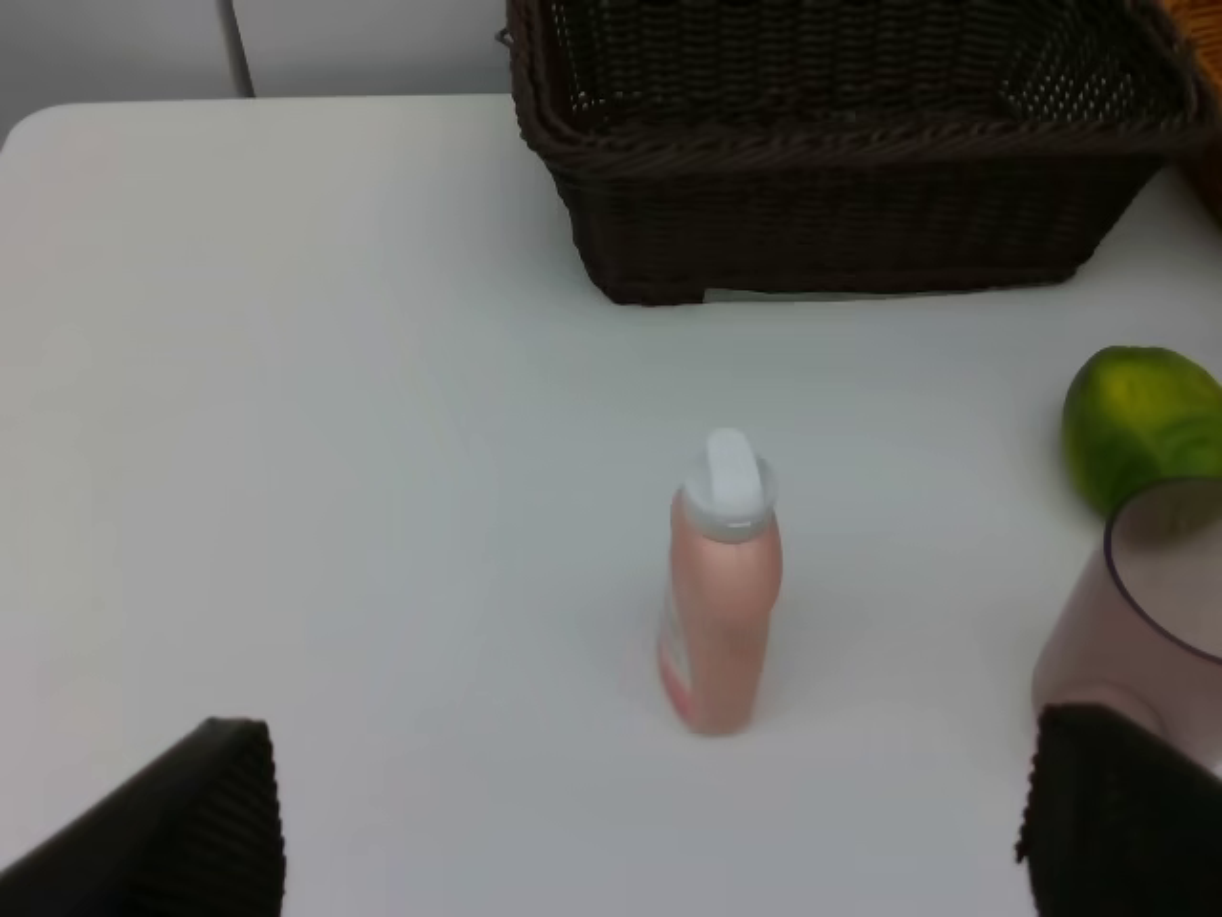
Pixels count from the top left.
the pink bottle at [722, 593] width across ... 1.3 inches
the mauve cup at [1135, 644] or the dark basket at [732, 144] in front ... the mauve cup
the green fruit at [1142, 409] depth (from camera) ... 17.2 inches
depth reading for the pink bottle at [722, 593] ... 13.4 inches
